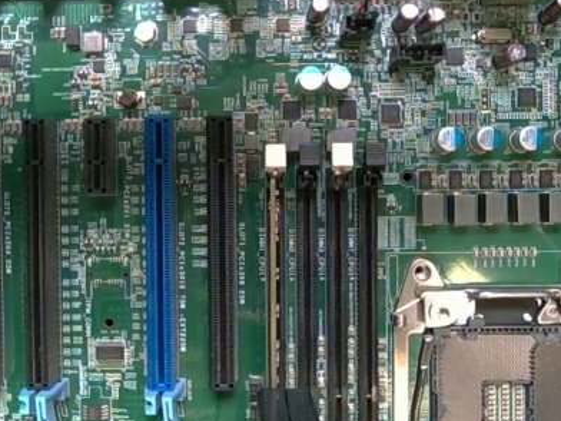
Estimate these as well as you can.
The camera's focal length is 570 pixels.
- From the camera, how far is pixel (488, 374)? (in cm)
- 19.7 cm
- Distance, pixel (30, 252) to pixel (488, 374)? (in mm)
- 161 mm
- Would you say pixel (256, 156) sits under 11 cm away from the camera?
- no
